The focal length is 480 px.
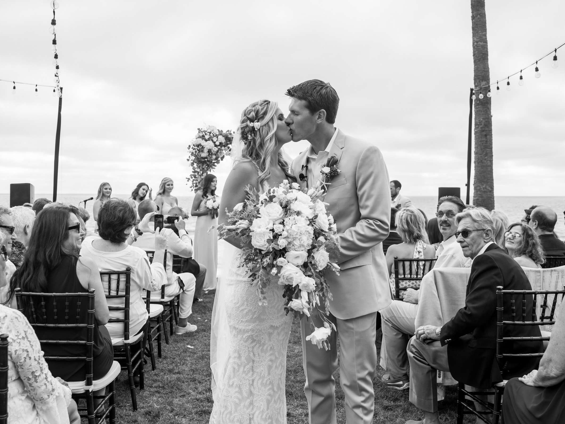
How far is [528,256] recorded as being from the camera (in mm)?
4712

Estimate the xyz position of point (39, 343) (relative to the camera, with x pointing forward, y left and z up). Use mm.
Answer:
(2340, 1210, -653)

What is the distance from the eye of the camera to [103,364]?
349cm

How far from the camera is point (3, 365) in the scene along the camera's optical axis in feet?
6.46

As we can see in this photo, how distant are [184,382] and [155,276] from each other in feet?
3.84

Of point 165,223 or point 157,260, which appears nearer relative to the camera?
point 157,260

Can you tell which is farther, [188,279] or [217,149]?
[217,149]

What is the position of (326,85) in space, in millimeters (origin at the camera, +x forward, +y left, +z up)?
(3107, -286, 826)

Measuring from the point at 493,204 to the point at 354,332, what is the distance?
328 inches

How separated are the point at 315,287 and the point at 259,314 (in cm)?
63

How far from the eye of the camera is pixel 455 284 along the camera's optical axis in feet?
13.4

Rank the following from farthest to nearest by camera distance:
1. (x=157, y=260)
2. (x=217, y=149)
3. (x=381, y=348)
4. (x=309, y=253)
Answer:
(x=217, y=149)
(x=157, y=260)
(x=381, y=348)
(x=309, y=253)

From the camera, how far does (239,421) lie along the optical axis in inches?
127

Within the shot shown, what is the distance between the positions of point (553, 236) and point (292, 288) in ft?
18.2

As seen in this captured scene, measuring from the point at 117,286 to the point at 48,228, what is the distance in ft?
3.70

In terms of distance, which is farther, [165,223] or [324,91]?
[165,223]

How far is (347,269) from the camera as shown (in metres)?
3.04

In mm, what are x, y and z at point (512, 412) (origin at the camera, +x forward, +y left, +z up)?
(2866, -1367, -1195)

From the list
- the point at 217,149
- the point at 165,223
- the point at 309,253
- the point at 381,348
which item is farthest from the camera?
the point at 217,149

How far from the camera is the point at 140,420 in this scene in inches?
162

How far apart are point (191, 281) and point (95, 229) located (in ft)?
13.4

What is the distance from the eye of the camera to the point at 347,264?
303 cm

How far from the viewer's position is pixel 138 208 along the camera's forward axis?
289 inches
